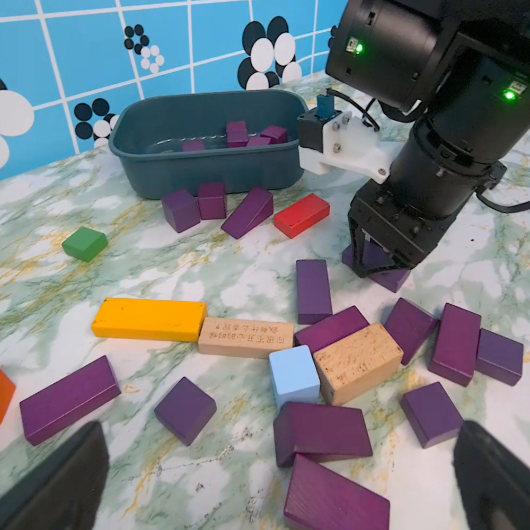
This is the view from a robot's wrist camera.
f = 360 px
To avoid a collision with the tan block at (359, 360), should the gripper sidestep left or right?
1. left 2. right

1.

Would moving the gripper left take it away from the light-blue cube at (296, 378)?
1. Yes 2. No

1.

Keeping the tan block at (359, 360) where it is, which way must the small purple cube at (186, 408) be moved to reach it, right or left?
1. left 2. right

2.

